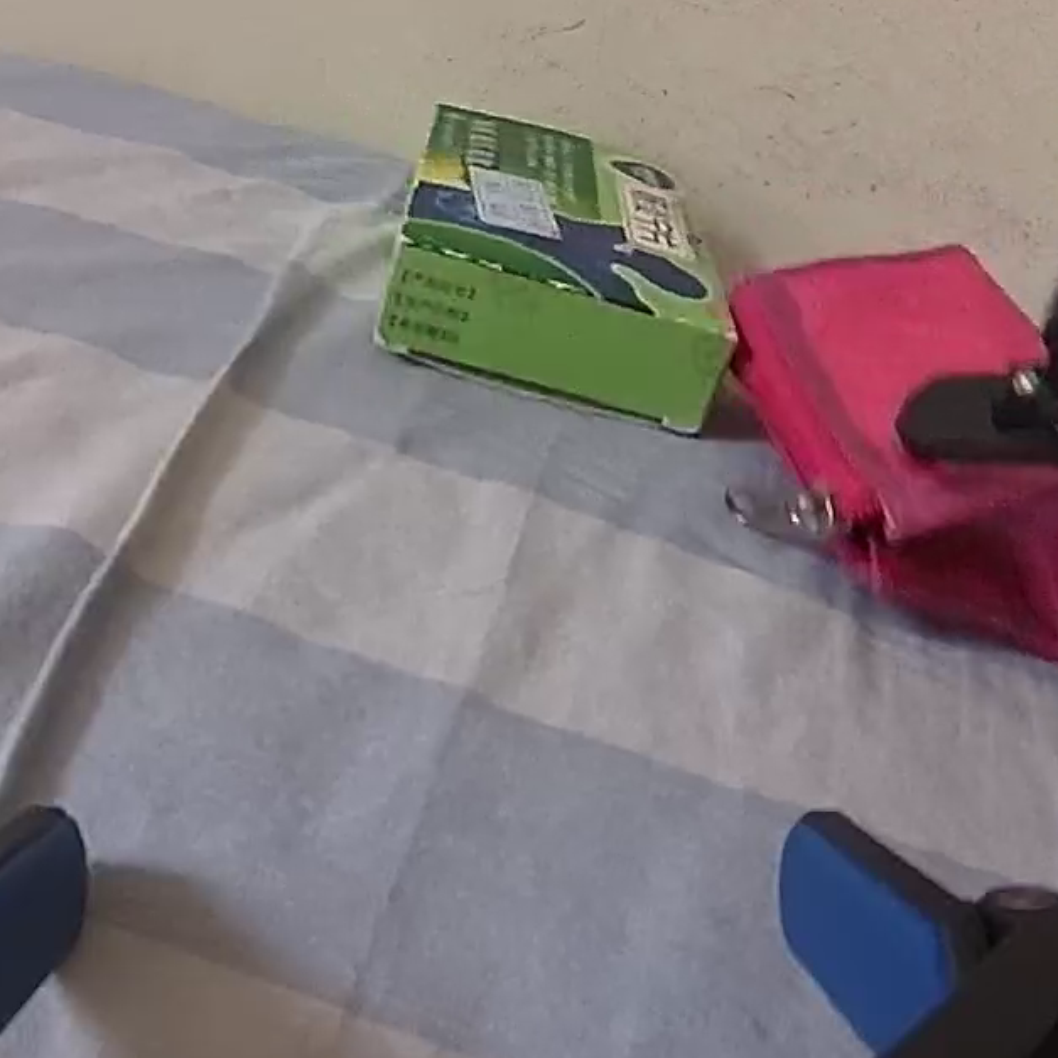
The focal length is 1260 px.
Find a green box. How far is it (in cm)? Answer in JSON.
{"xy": [561, 267], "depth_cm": 27.8}
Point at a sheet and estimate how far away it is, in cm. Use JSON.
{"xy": [154, 495], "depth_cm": 22.4}
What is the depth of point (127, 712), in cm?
18.3
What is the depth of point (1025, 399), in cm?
21.4
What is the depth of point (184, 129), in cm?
37.8
